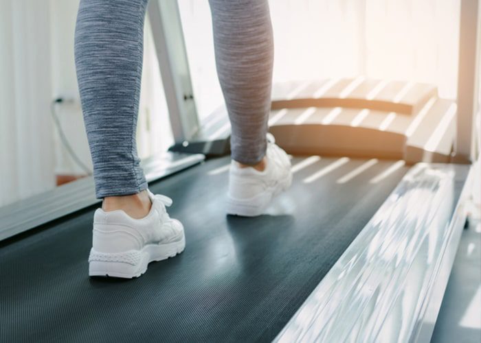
How wide do my fingers need to spread to hold the white sneaker at column 134, row 240?
[a] 0.10 metres
[b] 0.07 metres
Answer: [a] 0.10 metres
Looking at this photo, what's the depth of the white sneaker at column 134, row 240?
[a] 1.47 metres
[b] 2.59 metres
Answer: [a] 1.47 metres
